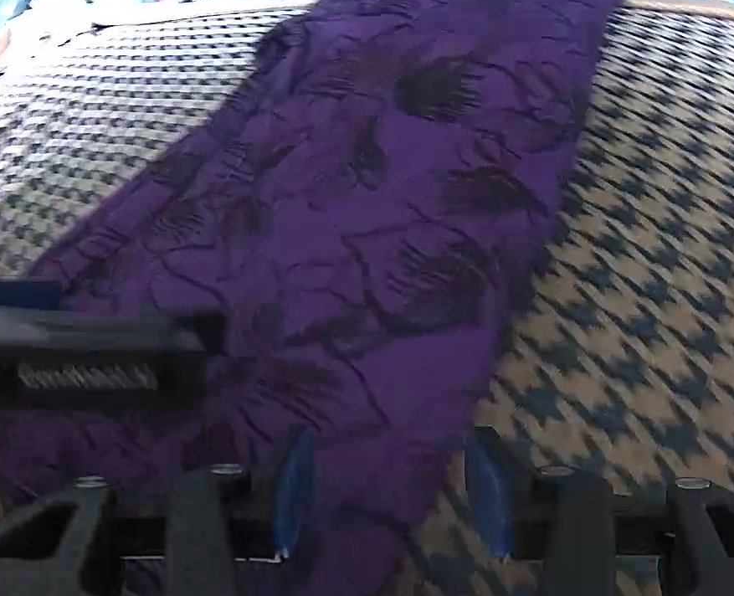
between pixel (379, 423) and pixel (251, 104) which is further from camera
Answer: Pixel (251, 104) is farther.
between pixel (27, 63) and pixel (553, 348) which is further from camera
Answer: Pixel (27, 63) is farther.
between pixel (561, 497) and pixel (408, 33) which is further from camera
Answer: Pixel (408, 33) is farther.
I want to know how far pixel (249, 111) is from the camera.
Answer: 368 millimetres from the camera.
